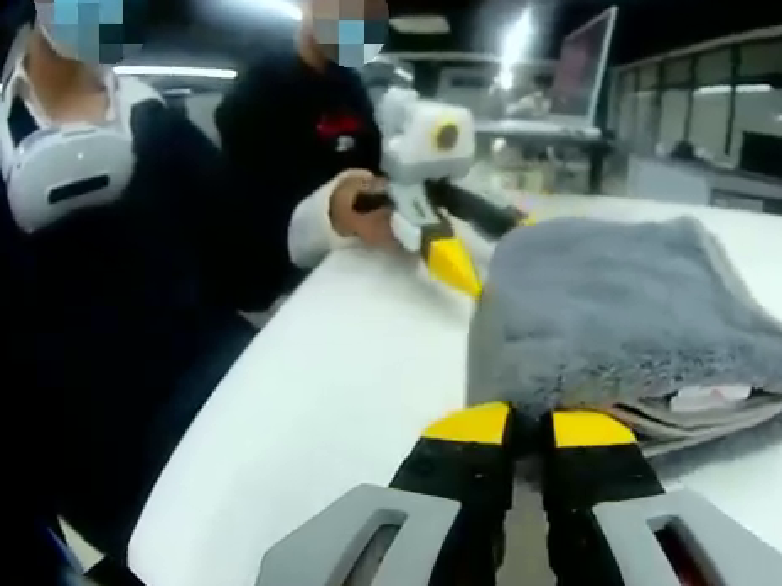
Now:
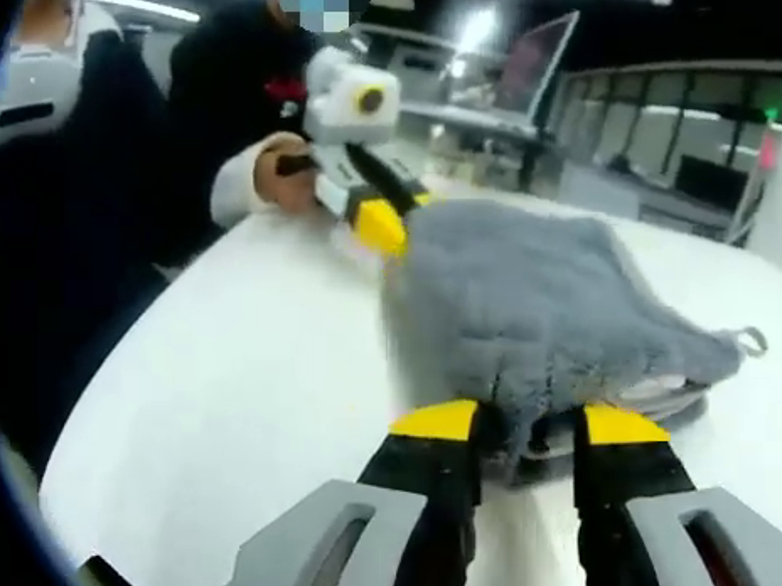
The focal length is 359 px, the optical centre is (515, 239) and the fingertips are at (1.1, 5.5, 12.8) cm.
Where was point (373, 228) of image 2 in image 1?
[444, 266]
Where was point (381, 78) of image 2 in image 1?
[453, 112]
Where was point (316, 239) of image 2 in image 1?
[400, 269]
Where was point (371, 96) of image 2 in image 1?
[447, 131]
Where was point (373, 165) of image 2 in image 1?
[460, 198]
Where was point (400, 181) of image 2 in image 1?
[496, 209]
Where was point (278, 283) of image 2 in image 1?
[370, 315]
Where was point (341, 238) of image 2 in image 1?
[423, 268]
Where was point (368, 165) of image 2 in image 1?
[453, 199]
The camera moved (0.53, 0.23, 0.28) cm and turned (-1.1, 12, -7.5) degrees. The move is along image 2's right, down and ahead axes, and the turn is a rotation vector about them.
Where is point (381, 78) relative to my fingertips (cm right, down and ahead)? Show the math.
In image 1: (453, 112)
Lens distortion: too large to triangulate
Depth by eye ≈ 26.1 cm
Right of the camera ≈ -11.1 cm
Down from the camera ≈ -13.4 cm
Offset = (right, down, depth) − fingertips = (-11.1, -13.4, 26.1) − (1.1, 5.5, 12.8) = (-12.2, -18.9, 13.3) cm
Would the fingertips close on that exact spot? no
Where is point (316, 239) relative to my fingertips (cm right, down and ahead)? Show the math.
In image 1: (400, 269)
Lens distortion: too large to triangulate
Depth by eye ≈ 28.8 cm
Right of the camera ≈ -18.0 cm
Down from the camera ≈ 0.0 cm
Offset = (right, down, depth) − fingertips = (-18.0, 0.0, 28.8) − (1.1, 5.5, 12.8) = (-19.1, -5.5, 16.0) cm
Would the fingertips close on that exact spot? no
